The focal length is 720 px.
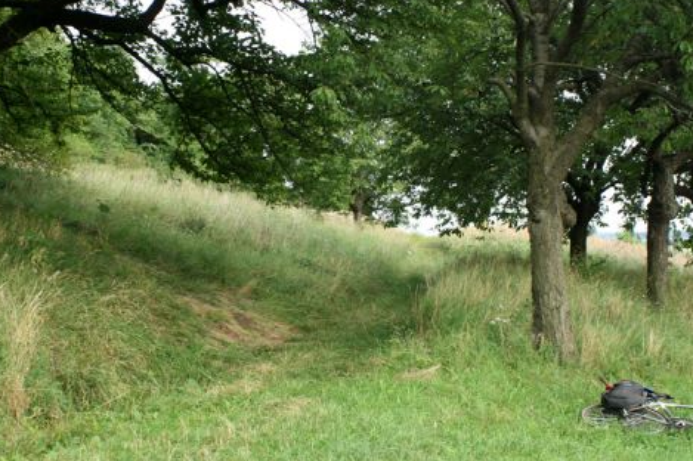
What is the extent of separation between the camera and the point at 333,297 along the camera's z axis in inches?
546

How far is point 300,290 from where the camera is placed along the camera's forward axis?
13666 mm

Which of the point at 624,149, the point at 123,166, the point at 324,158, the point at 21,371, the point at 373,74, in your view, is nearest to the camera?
the point at 21,371

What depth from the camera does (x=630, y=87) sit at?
26.0 ft

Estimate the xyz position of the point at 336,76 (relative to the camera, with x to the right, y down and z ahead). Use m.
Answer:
(-0.12, -1.78, 8.33)

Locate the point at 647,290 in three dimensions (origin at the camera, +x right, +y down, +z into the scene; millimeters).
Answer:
(5203, 1031, 12785)

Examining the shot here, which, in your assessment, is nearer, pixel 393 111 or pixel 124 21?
pixel 124 21

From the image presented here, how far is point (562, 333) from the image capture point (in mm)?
8259

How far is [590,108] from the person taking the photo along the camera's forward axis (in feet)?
27.2

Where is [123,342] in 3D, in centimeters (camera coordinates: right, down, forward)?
(-231, 115, 743)

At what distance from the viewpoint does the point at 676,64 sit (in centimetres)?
847

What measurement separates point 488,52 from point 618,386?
6686 mm

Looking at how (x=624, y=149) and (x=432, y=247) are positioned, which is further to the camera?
(x=432, y=247)

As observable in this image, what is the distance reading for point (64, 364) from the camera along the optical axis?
645 cm

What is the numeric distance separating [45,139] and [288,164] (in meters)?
6.86

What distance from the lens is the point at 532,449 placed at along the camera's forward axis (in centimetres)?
550

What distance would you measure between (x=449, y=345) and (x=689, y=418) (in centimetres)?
259

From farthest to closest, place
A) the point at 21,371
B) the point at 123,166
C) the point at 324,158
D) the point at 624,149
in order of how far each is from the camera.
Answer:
the point at 123,166 → the point at 624,149 → the point at 324,158 → the point at 21,371

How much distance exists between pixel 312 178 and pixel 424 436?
6.41m

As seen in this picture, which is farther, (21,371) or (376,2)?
(376,2)

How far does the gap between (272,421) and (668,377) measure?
4.77 m

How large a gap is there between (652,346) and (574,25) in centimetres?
385

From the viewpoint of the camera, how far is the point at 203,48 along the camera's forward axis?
1001 cm
